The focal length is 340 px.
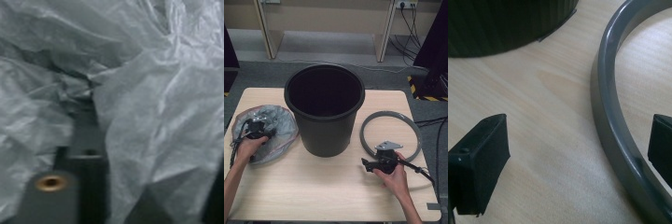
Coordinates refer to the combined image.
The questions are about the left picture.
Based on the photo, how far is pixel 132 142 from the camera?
0.082 m

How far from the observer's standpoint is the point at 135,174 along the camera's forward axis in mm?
78

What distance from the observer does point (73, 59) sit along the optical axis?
4.86 inches

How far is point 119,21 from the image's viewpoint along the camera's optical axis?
4.26 inches

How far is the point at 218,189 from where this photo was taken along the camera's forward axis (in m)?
0.079

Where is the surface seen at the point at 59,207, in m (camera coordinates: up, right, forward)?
(-0.019, -0.010, 0.066)

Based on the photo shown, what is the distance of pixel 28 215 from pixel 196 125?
0.044 meters

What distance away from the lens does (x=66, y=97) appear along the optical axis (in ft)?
0.398

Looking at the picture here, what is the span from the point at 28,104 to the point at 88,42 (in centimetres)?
2.9

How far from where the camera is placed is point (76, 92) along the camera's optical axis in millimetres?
121

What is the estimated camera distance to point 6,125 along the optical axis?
106mm

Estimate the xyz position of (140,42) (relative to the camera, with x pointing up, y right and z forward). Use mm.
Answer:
(22, 9, 107)

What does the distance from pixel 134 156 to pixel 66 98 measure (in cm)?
4.9

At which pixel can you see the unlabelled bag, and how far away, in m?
(16, 75), 0.127 m
